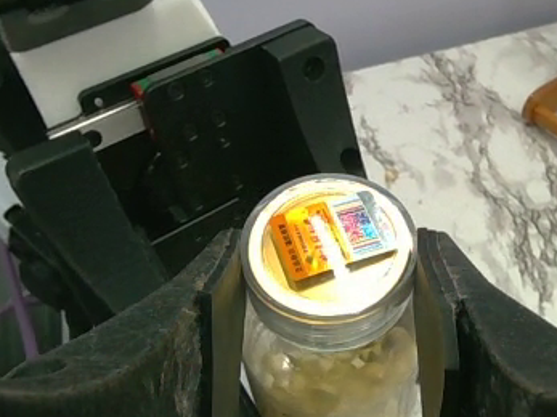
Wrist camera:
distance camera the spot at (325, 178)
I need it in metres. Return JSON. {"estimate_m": 0.150}
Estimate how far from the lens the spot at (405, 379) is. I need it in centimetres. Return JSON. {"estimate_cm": 15.8}
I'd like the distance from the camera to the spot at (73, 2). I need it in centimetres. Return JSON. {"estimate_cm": 16.0}
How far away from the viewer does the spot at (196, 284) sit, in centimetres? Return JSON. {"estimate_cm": 11.0}
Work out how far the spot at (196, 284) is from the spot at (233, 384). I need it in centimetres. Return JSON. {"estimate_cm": 3.1}
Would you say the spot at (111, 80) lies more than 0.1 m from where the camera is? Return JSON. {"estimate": true}
